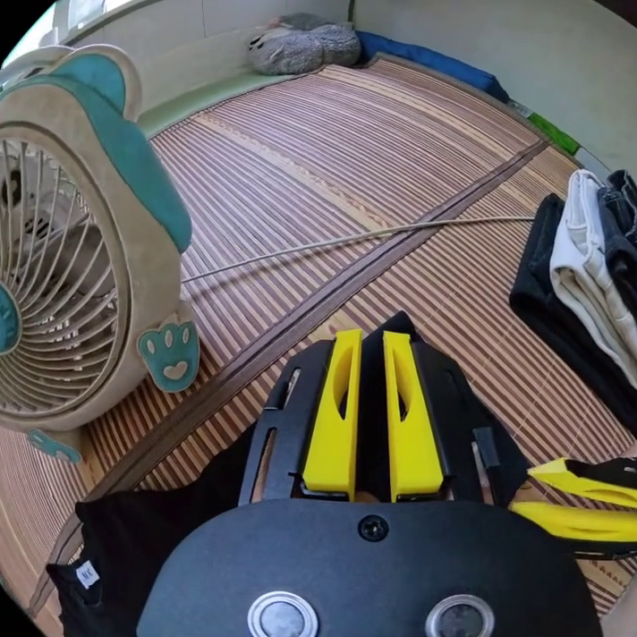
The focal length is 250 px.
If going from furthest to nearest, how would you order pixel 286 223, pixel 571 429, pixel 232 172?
pixel 232 172 > pixel 286 223 > pixel 571 429

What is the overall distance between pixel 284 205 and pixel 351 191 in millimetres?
120

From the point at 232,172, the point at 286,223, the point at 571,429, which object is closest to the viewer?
the point at 571,429

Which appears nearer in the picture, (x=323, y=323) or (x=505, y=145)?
(x=323, y=323)

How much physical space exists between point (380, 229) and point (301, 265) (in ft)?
0.46

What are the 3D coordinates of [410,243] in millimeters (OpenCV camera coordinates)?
(138, -118, 364)

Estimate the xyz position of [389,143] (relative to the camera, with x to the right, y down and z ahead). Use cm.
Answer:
(14.8, -41.5, 50.1)

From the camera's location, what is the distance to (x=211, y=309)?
0.34 m

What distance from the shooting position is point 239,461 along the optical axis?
0.782 feet

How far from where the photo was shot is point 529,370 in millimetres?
243

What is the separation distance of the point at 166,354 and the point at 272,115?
2.321 feet

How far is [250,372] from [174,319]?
105 millimetres

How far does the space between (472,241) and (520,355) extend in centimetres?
21.2

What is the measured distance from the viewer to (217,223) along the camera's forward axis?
0.41 meters

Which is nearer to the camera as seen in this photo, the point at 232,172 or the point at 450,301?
the point at 450,301

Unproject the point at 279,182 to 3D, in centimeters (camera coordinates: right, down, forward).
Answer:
(-8.2, -25.8, 44.7)

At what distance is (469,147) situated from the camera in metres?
0.51

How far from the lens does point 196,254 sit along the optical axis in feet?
1.26

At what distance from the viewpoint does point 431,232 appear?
0.37m

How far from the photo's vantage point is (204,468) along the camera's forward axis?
0.24 m

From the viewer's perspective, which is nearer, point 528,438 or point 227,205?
point 528,438

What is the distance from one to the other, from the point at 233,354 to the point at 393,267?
0.24m

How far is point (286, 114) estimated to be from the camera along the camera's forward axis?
23.54 inches
